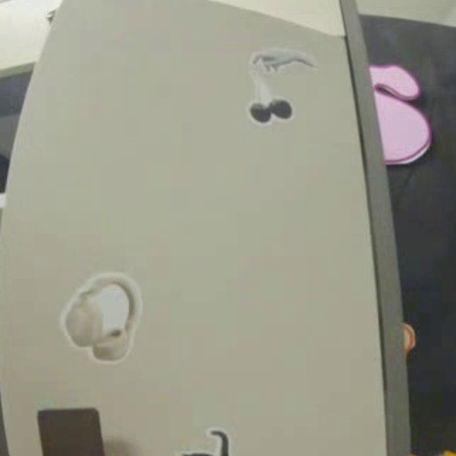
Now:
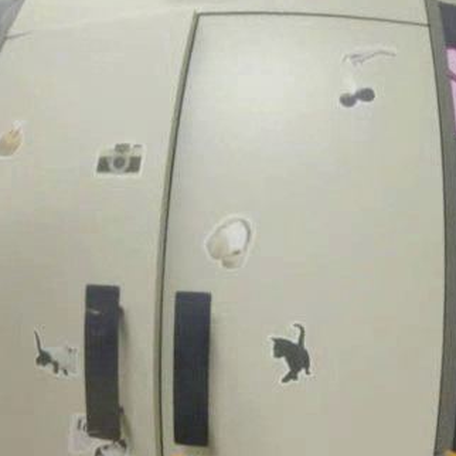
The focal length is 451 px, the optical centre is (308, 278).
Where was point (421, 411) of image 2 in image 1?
out of view
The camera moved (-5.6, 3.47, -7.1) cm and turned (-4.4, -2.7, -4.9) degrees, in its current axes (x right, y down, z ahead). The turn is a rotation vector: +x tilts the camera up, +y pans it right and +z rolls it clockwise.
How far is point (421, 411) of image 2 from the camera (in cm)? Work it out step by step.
Same point in image 1: out of view, so can't triangulate
Depth by eye: about 40.0 cm
